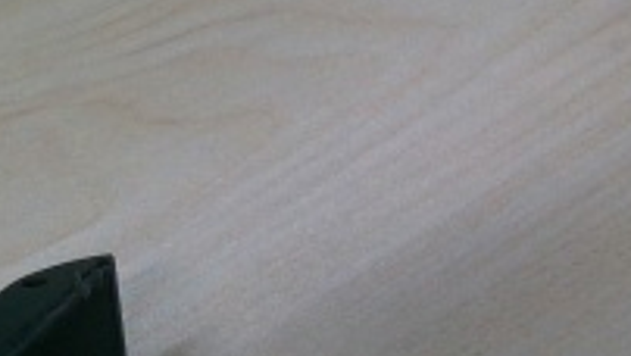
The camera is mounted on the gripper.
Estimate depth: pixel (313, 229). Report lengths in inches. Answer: 4.5
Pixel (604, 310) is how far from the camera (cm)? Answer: 10.1
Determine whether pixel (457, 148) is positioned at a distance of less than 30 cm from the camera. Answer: yes
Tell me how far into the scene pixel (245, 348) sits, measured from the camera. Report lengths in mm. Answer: 104
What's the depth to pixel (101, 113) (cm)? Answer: 13.1
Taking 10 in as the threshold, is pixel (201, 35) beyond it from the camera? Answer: no
